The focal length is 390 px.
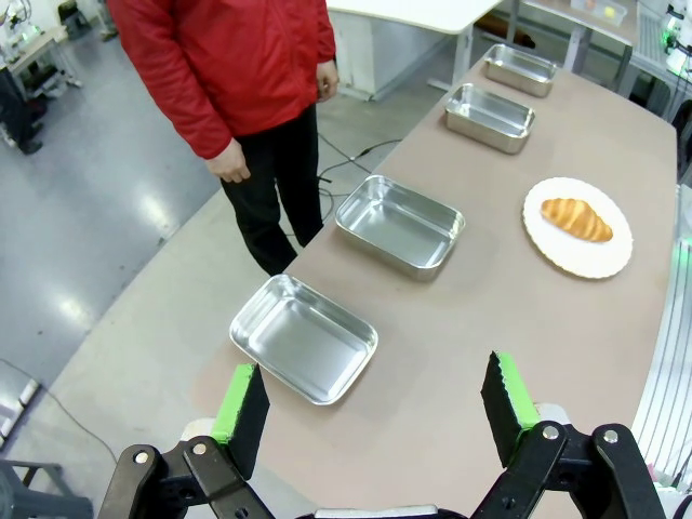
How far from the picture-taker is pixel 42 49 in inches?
100.28

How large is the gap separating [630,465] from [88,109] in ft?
12.662

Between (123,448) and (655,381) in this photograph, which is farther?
(123,448)

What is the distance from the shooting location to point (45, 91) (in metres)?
3.045

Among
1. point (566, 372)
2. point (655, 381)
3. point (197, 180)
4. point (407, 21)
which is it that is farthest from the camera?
point (197, 180)

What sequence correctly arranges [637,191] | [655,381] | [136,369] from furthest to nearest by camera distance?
[136,369] → [637,191] → [655,381]

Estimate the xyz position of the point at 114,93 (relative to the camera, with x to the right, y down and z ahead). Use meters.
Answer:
(-2.063, -1.526, 2.823)

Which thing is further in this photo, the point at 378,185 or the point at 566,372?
the point at 378,185

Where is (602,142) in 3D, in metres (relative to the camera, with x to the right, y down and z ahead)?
(0.596, -0.287, 0.746)

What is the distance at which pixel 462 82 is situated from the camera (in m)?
0.871

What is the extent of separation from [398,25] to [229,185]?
68.04 inches

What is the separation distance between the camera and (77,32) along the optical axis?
4.207m

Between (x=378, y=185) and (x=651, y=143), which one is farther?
(x=651, y=143)

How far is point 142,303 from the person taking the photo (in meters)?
1.681

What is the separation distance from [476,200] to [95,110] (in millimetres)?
3384

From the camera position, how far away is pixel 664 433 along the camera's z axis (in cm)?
53.6

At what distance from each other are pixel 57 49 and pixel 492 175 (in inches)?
177.15

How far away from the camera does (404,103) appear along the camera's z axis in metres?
2.263

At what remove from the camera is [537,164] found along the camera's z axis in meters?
0.717

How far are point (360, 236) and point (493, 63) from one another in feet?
2.074

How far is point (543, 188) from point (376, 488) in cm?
58.2

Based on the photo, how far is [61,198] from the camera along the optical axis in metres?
2.160

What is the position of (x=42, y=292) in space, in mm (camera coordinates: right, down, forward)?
(-1737, 155, 1766)
